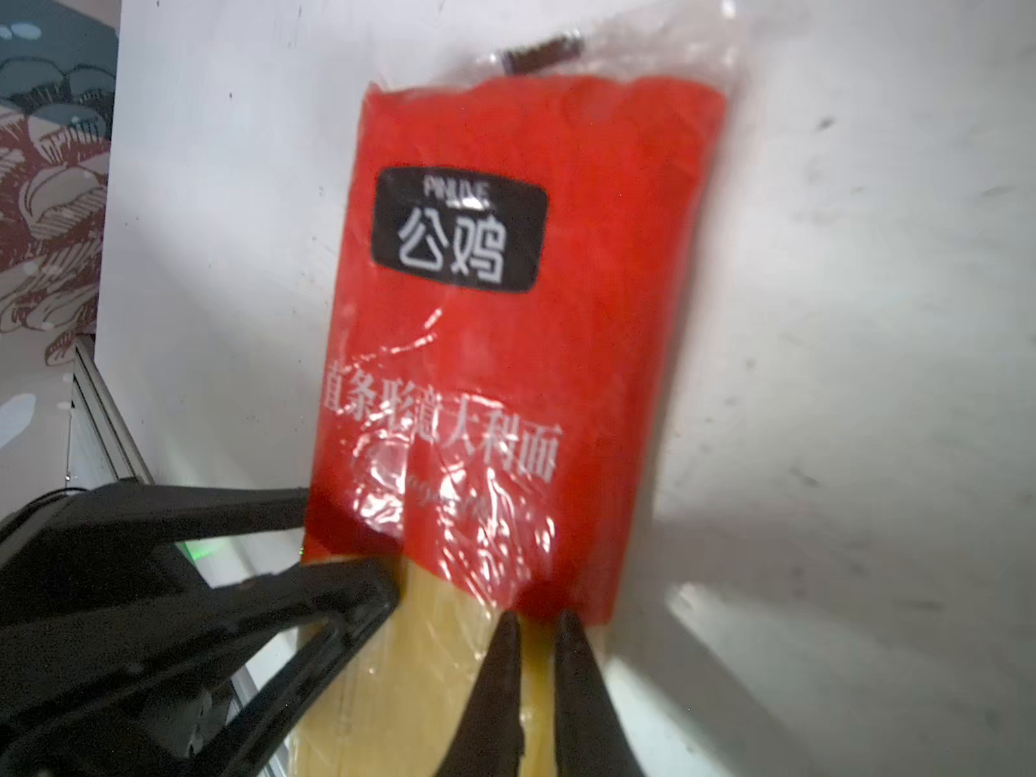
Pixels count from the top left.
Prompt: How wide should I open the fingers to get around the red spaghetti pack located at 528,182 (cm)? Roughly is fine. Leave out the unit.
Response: 8

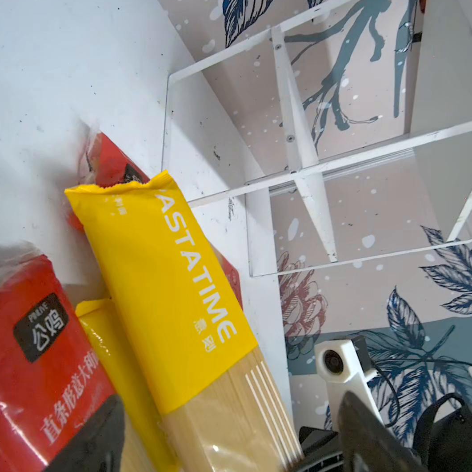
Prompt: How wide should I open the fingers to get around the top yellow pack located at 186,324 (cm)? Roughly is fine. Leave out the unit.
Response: 8

